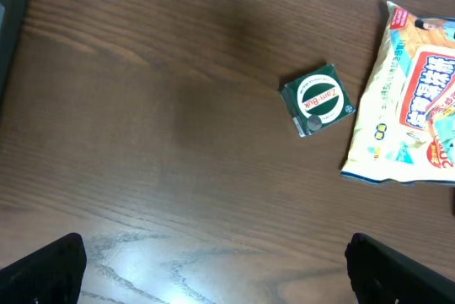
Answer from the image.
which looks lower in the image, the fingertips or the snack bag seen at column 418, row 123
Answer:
The fingertips are lower in the image.
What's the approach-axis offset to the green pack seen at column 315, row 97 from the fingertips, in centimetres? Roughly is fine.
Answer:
23 cm from the fingertips.
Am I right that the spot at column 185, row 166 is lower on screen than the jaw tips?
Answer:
No.
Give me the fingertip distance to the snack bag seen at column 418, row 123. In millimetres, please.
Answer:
308 mm.
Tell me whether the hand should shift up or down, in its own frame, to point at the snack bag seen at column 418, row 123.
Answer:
Move down.
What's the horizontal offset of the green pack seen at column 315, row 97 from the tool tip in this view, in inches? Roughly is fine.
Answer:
Just about 4 in right.
